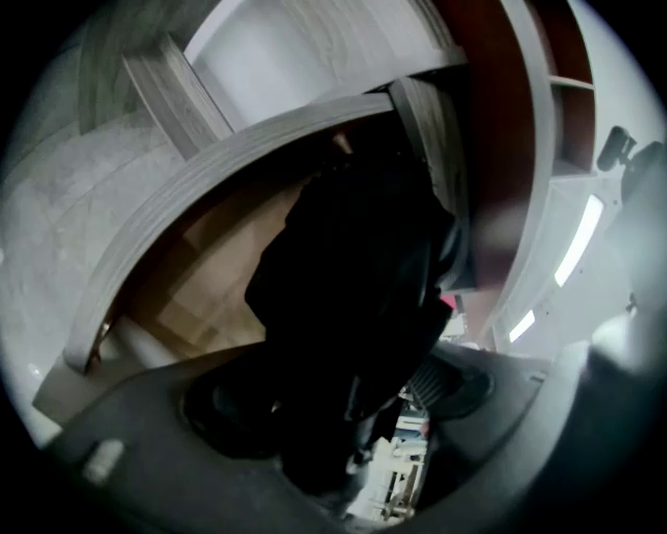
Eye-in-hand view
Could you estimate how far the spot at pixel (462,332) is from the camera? That's 1744 mm.
